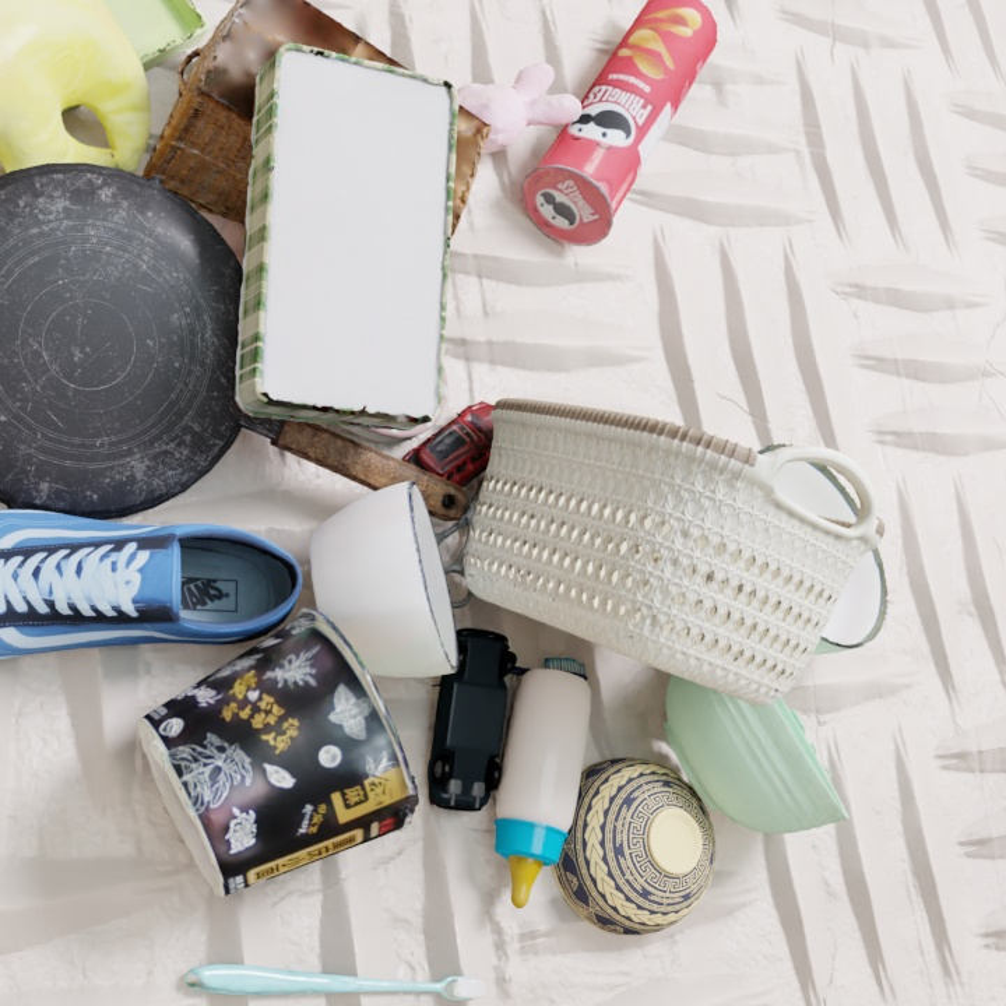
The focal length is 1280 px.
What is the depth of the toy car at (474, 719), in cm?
80.0
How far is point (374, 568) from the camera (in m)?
0.715
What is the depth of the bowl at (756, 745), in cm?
84.5
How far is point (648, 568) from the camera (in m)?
0.704
